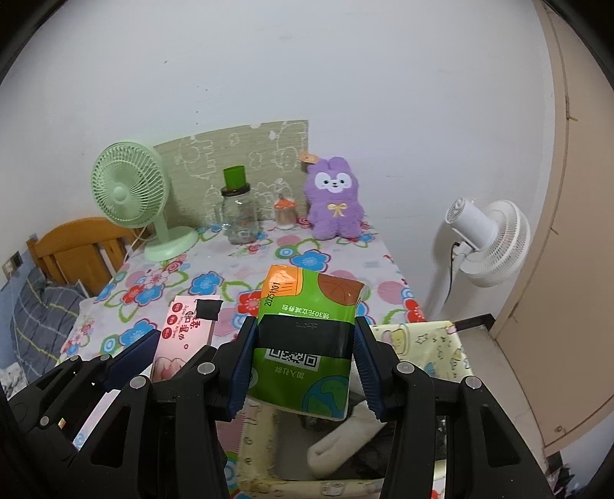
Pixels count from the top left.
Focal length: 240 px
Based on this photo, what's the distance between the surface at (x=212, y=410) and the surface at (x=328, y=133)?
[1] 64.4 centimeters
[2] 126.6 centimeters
1
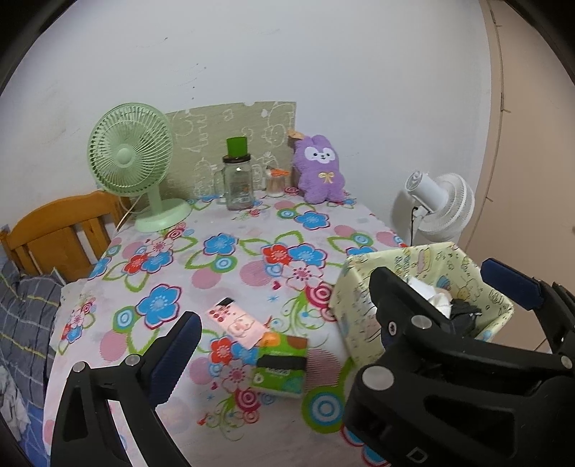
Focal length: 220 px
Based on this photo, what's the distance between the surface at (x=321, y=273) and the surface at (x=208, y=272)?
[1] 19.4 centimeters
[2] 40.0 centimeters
1
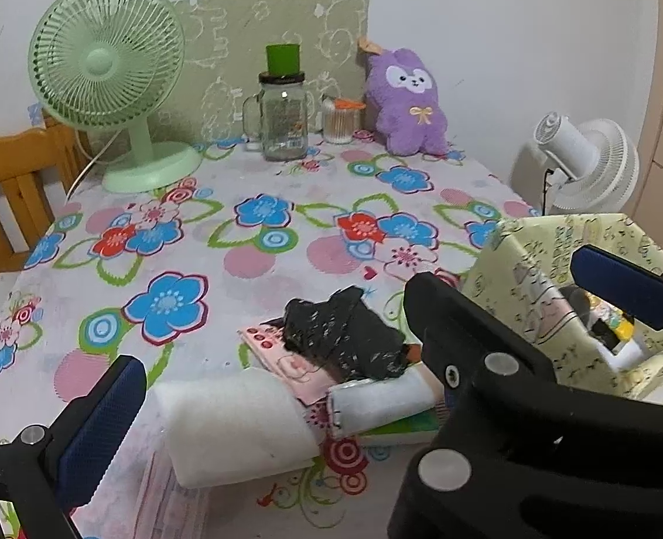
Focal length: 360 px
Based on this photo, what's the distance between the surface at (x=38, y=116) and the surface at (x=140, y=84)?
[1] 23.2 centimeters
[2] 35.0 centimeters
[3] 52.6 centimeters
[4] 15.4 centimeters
2
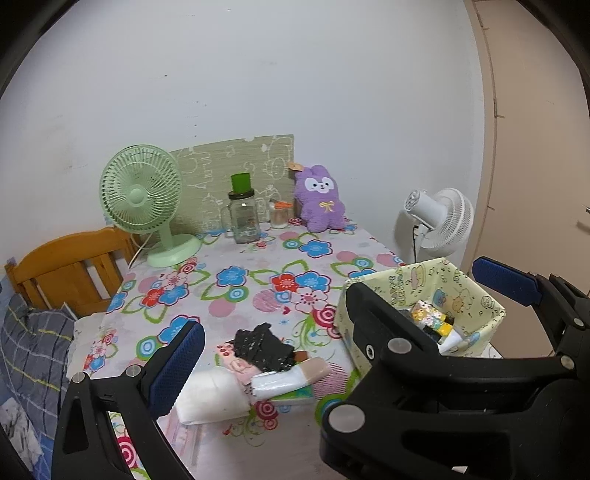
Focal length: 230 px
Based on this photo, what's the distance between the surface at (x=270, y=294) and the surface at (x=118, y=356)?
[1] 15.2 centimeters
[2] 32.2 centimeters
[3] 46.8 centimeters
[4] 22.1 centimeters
2
